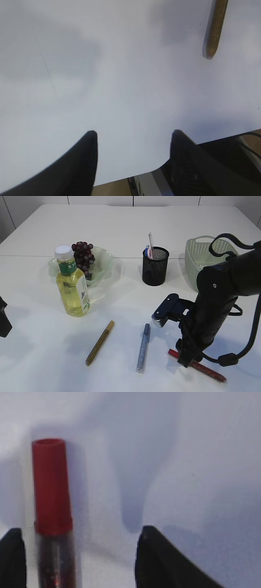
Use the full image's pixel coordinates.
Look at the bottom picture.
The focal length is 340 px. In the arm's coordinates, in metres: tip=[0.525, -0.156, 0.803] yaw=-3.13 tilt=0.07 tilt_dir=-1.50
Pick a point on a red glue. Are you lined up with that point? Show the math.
Red glue: pixel (51, 492)
Where the gripper would land: (79, 529)
Gap right in the picture ~ -0.009 m
Gap up in the picture ~ 0.017 m
Picture right, in the arm's axes = (cos(yaw), sin(yaw)) = (cos(-3.13), sin(-3.13)) = (-1.000, -0.012)
Picture up, in the arm's axes = (-sin(yaw), cos(yaw)) = (0.012, -1.000)
Move = gap right * picture right + gap up * picture up = -0.009 * (-1.000, -0.012) + 0.017 * (0.012, -1.000) = (0.009, -0.017) m
New position = tip + move = (0.525, -0.156) + (0.009, -0.017) = (0.534, -0.173) m
Length of the move = sqrt(0.009**2 + (-0.017)**2) = 0.019 m
Lined up (within 0.02 m)? 0.019 < 0.02, so yes
